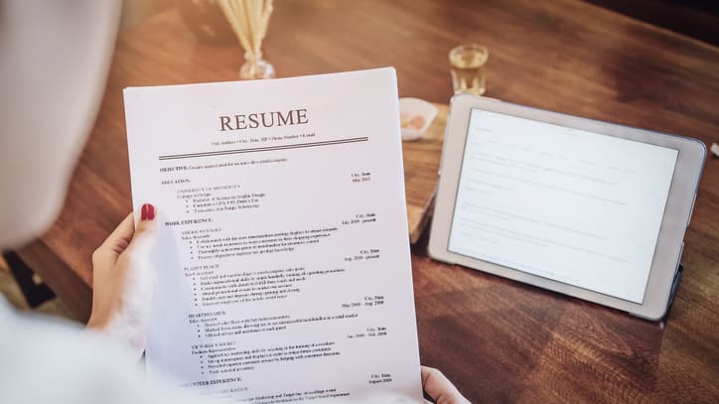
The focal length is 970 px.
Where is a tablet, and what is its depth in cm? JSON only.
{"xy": [565, 202], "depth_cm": 88.2}
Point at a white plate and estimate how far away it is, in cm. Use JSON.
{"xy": [414, 111], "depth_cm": 109.6}
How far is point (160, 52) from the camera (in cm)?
125.6
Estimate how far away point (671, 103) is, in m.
1.092
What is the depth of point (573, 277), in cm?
89.4
